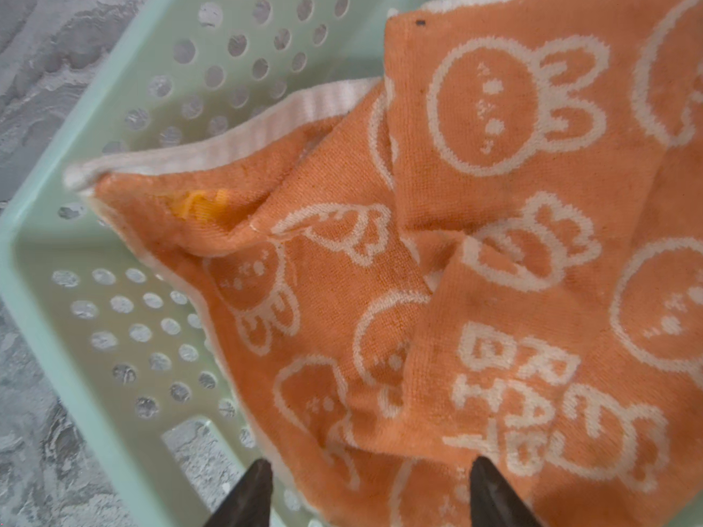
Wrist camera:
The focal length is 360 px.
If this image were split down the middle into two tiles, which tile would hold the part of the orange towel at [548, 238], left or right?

right

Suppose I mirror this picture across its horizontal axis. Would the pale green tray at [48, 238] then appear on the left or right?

left

